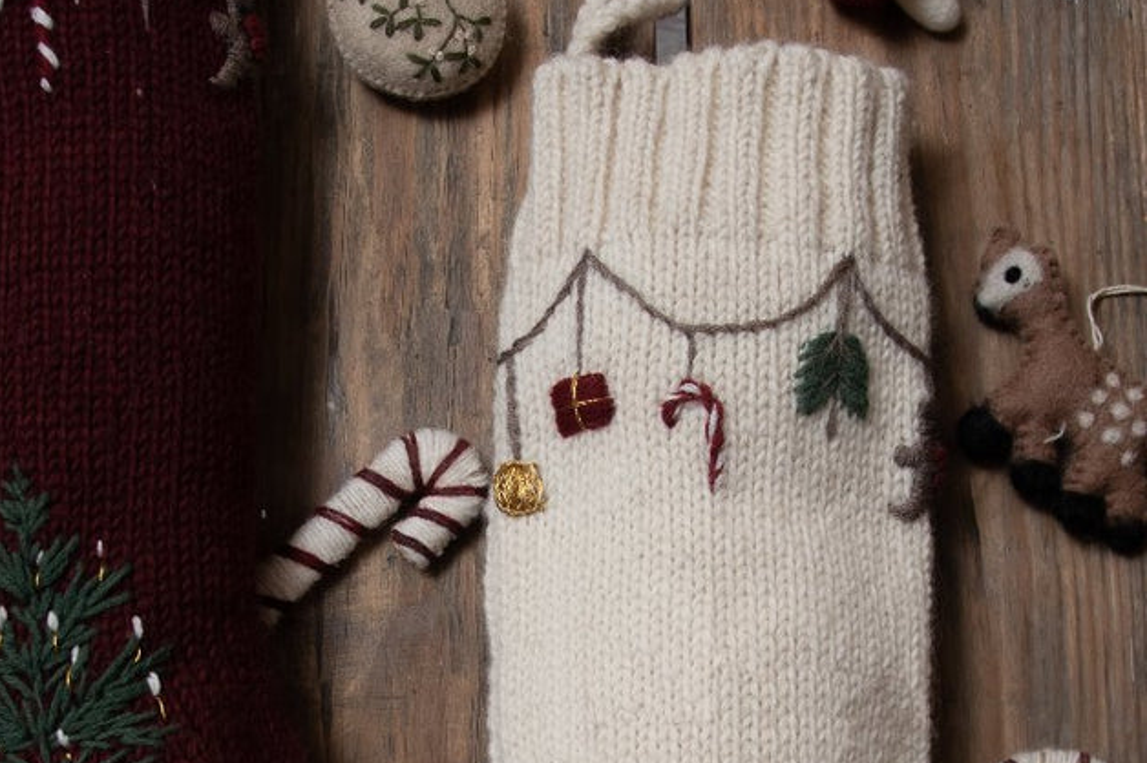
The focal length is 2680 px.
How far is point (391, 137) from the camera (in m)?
0.933
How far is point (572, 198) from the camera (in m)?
0.873
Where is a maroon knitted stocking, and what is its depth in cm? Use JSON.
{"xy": [73, 444], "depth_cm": 84.6}
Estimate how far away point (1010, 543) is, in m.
0.917
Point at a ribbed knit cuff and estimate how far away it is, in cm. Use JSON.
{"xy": [722, 183], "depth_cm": 86.0}
